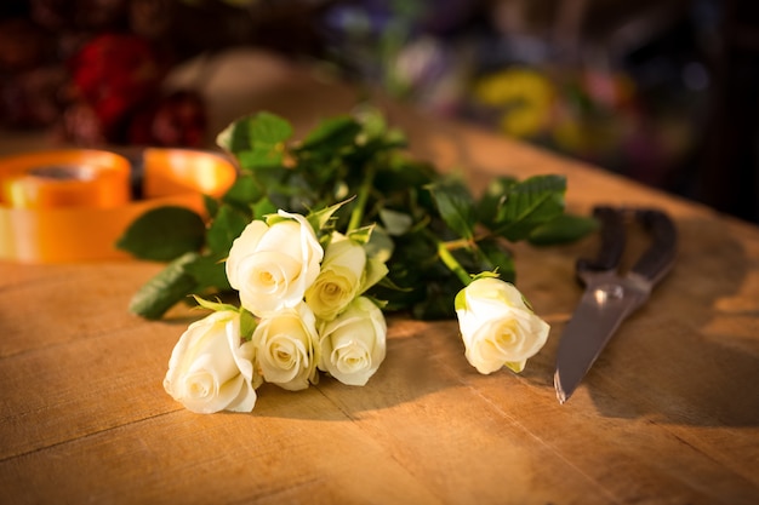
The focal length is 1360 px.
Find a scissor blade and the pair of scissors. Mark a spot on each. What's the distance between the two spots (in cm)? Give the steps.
Scissor blade: pixel (591, 333), depth ≈ 72.3 cm
Pair of scissors: pixel (610, 288), depth ≈ 76.9 cm
Gap in the image plane ≈ 2.9 cm
Depth gap = 76.9 − 72.3 = 4.6 cm
Total distance = √(gap in the image plane² + depth gap²) = √(2.9² + 4.6²) = 5.4 cm
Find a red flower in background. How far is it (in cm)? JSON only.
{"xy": [115, 76], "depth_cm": 105.5}
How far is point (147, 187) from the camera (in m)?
0.928
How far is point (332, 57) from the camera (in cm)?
136.7
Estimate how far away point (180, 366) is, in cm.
64.8
